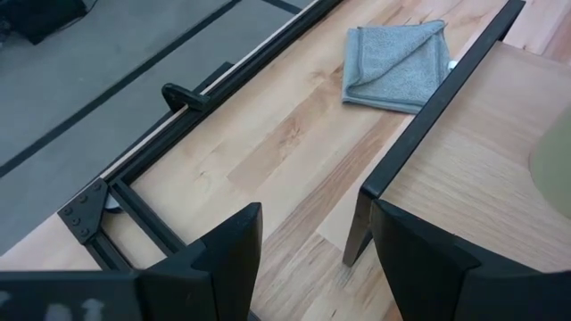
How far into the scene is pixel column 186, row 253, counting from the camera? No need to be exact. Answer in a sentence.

Its depth is about 3 in.

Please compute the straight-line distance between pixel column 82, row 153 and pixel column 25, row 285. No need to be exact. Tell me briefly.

Straight line: 70 in.

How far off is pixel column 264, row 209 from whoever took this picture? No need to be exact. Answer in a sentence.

It's about 14 in away.

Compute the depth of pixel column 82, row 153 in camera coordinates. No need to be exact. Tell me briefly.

59 in, roughly.

